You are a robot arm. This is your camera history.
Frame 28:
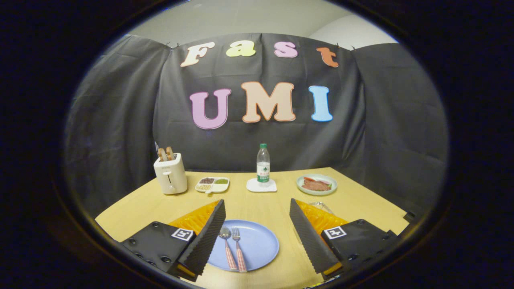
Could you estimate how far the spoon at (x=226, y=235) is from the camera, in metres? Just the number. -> 0.273
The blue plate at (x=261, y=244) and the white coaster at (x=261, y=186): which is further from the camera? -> white coaster
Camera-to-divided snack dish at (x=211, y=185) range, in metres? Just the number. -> 0.584
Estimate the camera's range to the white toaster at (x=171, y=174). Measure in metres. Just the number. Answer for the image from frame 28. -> 0.452
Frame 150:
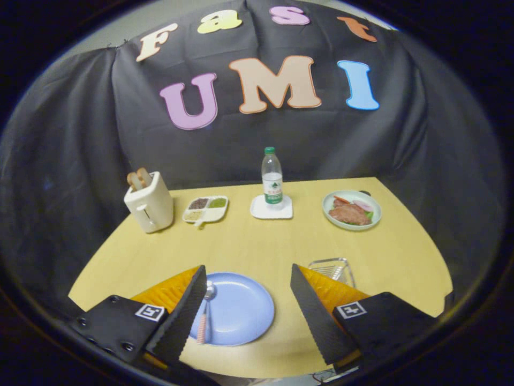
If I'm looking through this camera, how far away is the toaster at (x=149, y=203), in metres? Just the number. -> 0.485
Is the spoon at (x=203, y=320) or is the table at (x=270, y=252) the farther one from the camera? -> table
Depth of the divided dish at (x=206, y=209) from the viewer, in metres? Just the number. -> 0.606
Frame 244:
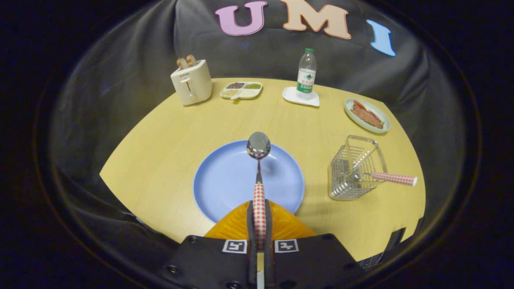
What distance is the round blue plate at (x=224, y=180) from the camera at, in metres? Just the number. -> 0.268
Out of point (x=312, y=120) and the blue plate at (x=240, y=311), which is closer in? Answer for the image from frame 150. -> blue plate at (x=240, y=311)
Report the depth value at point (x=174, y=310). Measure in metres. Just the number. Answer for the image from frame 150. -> 0.067
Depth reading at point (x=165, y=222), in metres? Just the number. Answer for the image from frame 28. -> 0.286
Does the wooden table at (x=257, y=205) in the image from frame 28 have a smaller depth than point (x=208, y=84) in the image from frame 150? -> yes
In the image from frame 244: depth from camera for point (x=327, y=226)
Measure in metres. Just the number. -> 0.189
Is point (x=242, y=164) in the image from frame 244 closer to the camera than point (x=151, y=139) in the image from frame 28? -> yes
